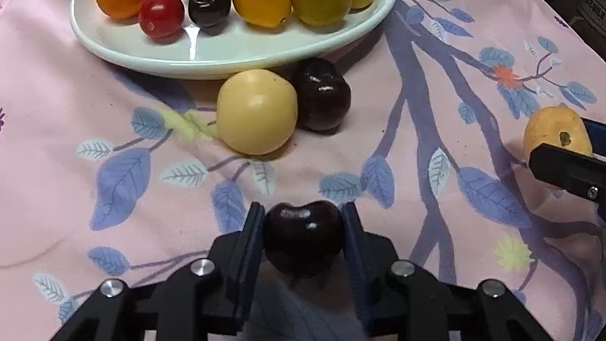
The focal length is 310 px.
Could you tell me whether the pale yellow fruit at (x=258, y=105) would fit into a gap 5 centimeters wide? yes
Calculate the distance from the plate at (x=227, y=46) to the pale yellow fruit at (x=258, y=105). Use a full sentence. The plate at (x=227, y=46) and the pale yellow fruit at (x=258, y=105) sit about 7.6 centimeters from each other.
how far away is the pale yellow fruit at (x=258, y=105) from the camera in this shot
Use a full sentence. From the lens, the pale yellow fruit at (x=258, y=105) is about 12.5 centimeters away.
